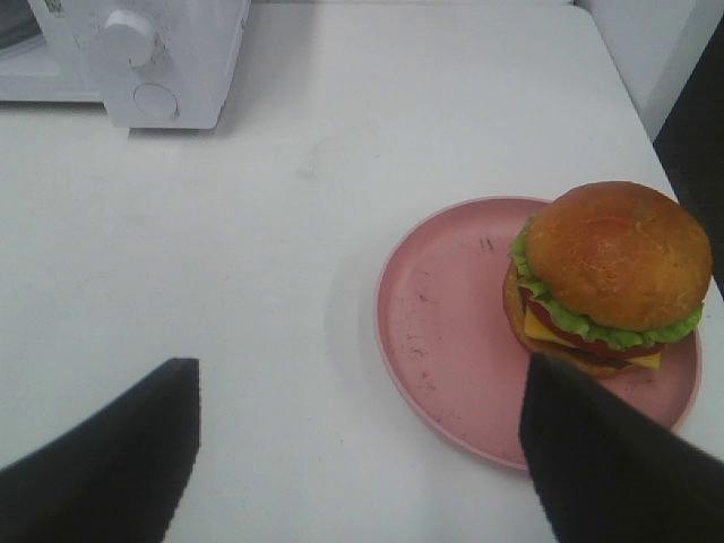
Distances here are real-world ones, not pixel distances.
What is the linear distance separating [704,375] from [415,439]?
0.660 ft

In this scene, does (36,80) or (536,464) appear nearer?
(536,464)

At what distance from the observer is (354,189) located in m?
0.487

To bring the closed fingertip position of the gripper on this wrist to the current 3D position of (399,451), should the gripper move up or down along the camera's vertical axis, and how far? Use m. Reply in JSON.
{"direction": "down", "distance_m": 0.093}

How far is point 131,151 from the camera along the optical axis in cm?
51.5

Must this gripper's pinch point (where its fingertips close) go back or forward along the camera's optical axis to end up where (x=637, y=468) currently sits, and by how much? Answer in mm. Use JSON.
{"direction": "back", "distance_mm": 42}

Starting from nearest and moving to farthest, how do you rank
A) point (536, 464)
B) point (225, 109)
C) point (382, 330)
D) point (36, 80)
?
1. point (536, 464)
2. point (382, 330)
3. point (36, 80)
4. point (225, 109)

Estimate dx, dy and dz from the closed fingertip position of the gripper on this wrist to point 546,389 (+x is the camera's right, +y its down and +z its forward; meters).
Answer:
(0.035, -0.005, -0.013)

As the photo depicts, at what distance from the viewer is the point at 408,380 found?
37.2cm

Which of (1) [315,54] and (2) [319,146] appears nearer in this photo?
(2) [319,146]

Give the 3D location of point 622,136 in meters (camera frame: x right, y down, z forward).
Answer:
(0.243, -0.106, 0.532)

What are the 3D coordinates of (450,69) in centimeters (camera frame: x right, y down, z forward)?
(9.3, -18.8, 59.3)

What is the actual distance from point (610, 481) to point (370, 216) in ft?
1.270

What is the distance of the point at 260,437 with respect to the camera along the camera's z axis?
0.355 metres

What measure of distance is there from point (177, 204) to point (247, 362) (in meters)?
0.165

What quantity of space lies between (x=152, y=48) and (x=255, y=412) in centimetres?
28.1

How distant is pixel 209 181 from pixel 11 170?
0.574 feet

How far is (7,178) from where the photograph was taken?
0.494m

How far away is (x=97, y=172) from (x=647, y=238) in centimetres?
43.4

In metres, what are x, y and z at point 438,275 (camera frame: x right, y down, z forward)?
(0.057, 0.019, 0.422)

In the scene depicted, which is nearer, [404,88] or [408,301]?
[408,301]

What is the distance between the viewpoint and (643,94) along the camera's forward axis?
1.816 ft

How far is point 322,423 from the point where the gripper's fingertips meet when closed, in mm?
254

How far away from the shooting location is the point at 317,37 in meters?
0.628

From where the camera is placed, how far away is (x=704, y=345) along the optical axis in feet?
1.303

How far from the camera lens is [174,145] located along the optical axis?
20.47 inches

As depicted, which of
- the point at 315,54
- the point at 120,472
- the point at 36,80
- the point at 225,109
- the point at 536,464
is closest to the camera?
the point at 120,472
